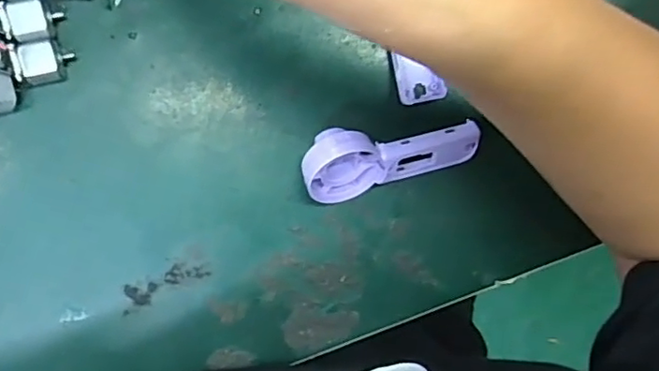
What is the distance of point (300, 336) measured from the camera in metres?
0.332

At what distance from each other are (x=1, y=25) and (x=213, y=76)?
0.330 ft

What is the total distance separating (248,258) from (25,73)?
14.0 centimetres

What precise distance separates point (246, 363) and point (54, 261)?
11.2 cm

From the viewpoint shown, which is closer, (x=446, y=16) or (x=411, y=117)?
(x=446, y=16)

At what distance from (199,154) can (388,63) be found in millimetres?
110

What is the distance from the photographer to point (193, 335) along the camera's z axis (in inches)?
12.72

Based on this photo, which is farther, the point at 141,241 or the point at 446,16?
the point at 141,241

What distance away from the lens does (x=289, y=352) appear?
33.3 cm

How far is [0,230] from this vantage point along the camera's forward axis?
1.009 feet

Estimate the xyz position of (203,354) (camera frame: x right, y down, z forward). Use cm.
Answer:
(-6.6, 8.9, 32.4)

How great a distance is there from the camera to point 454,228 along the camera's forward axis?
34.5cm

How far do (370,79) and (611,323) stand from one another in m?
0.170

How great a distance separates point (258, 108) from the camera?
0.324 m

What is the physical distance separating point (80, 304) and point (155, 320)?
39 millimetres

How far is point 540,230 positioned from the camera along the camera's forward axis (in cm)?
34.5

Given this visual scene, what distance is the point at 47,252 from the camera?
311 mm

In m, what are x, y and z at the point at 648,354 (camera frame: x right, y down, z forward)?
(0.132, 0.070, 0.254)

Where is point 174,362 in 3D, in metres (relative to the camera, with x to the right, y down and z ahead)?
(-0.081, 0.093, 0.322)

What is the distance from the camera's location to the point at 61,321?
31.1 centimetres
